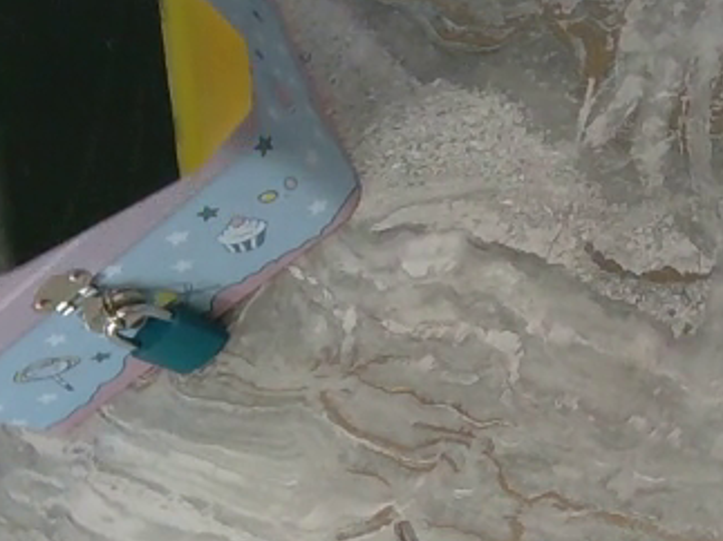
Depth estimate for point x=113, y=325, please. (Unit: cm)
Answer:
30.9
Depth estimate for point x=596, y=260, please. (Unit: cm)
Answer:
26.3
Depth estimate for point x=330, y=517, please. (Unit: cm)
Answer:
28.8
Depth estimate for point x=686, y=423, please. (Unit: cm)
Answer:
23.2
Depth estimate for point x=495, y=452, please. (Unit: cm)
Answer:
26.2
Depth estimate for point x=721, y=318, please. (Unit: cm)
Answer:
23.6
